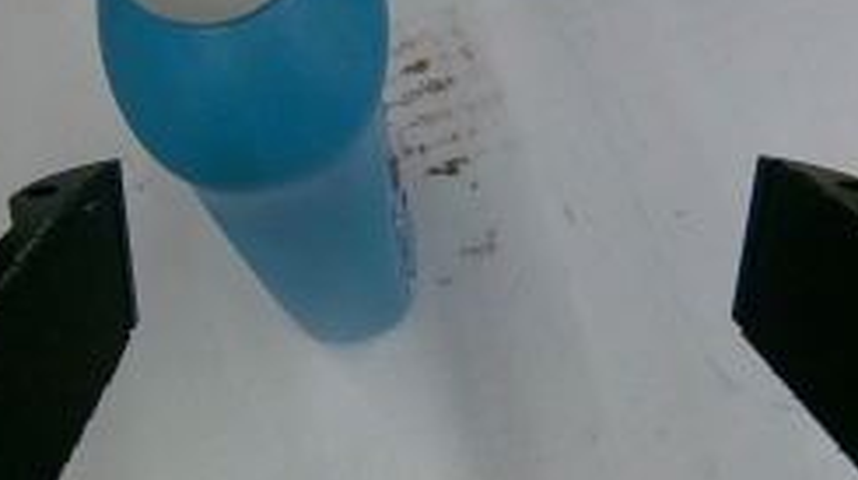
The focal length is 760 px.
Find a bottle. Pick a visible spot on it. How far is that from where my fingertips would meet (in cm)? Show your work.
Where the fingertips would meet: pixel (413, 197), depth ≈ 11.2 cm
Bottle: pixel (243, 15), depth ≈ 11.3 cm
Ahead = object depth - fingertip depth = 11.3 - 11.2 = 0.1 cm
Right of the fingertips ≈ -2.5 cm
Down from the fingertips ≈ -2.7 cm
Straight-line distance = sqrt(ahead^2 + right^2 + down^2) = sqrt(0.1^2 + (-2.5)^2 + (-2.7)^2) = 3.7 cm
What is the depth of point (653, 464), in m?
0.244
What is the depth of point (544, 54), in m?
0.306
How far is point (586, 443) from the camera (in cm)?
24.9
